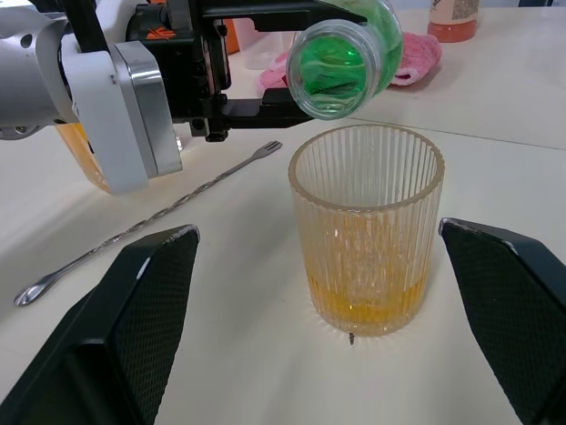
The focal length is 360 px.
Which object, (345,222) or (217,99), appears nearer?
(345,222)

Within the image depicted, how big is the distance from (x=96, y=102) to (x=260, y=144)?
24.0 centimetres

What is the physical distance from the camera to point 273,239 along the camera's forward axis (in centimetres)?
26.0

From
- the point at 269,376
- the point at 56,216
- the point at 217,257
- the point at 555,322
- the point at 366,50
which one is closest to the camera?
the point at 555,322

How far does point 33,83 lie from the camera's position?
0.484ft

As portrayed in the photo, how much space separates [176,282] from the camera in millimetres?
83

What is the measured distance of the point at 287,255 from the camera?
9.75 inches

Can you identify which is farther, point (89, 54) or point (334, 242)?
point (334, 242)

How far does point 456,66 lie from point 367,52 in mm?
343

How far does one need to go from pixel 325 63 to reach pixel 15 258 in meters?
0.283

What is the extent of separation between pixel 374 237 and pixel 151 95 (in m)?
0.103

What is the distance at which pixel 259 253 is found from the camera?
0.826 feet

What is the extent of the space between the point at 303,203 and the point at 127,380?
0.349 feet

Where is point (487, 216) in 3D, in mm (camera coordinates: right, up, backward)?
(141, -2, -245)

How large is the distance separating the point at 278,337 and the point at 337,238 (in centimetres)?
8.1

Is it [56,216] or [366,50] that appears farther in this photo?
[56,216]

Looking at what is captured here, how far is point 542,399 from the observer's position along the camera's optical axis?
65 millimetres

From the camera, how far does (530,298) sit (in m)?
0.066

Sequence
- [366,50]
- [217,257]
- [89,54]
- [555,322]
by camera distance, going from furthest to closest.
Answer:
1. [217,257]
2. [366,50]
3. [89,54]
4. [555,322]

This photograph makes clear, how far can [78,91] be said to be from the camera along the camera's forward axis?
125 mm

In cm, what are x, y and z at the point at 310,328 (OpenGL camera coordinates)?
(1.6, -6.6, -20.6)

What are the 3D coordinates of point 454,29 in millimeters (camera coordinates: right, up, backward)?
(233, 248, -478)

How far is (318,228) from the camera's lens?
159mm
